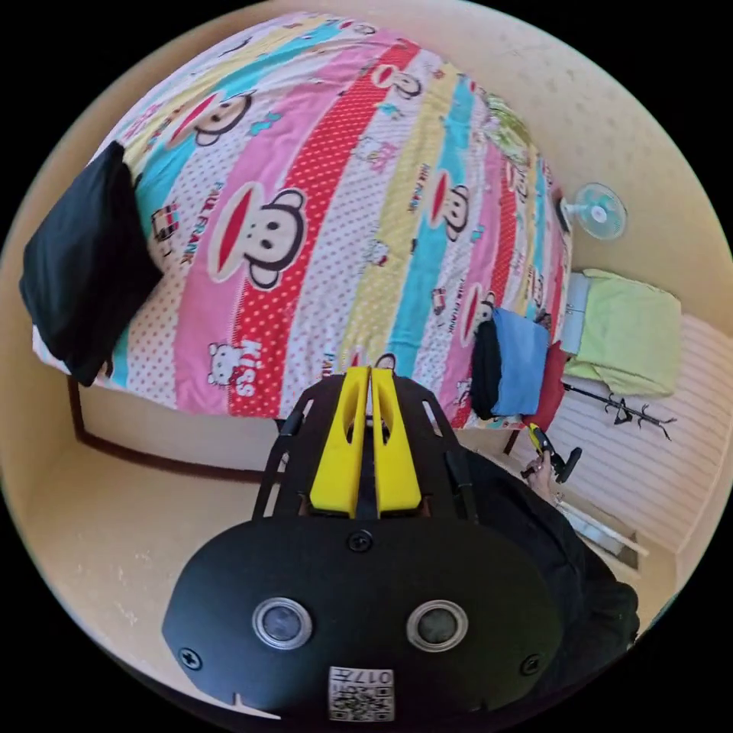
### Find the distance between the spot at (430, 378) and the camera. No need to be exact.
around 525 mm

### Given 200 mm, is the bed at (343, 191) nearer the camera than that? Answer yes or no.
no

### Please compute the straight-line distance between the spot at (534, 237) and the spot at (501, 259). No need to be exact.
around 327 mm

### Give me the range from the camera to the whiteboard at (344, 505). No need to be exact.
There isn't a whiteboard in this view.

